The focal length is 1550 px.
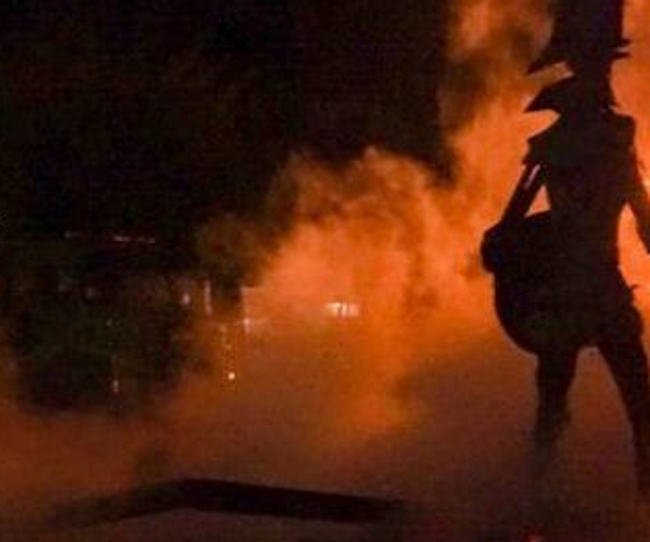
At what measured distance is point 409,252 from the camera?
55.4 feet

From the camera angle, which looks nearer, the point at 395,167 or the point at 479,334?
the point at 479,334

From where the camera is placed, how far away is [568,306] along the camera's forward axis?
23.0 ft

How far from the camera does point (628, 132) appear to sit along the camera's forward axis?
23.1 feet

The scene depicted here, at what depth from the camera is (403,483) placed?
27.5 ft

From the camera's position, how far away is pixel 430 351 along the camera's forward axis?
14.7m

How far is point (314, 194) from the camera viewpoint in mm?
19310

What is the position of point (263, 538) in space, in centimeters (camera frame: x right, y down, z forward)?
(-27, 117, 674)

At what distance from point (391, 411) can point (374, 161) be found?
25.3 feet

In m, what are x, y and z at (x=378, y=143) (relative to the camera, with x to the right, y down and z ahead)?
(0.64, -1.50, 18.61)

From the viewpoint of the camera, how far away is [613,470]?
8.90m

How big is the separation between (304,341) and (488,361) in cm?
245

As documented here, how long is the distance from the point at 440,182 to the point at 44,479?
957 centimetres

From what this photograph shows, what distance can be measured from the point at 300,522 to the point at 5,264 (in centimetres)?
636

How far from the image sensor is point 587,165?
7.05m

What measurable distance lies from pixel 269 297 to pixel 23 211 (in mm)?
2821

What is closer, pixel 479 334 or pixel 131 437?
pixel 131 437

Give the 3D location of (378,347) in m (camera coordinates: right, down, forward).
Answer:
(0.53, 0.75, 15.26)

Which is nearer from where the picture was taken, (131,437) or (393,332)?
(131,437)

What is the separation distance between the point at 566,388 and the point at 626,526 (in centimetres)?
72

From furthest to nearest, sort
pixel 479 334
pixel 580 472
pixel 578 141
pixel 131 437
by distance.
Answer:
pixel 479 334, pixel 131 437, pixel 580 472, pixel 578 141

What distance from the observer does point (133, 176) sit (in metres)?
17.9

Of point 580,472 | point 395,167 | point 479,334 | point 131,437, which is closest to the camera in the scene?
point 580,472
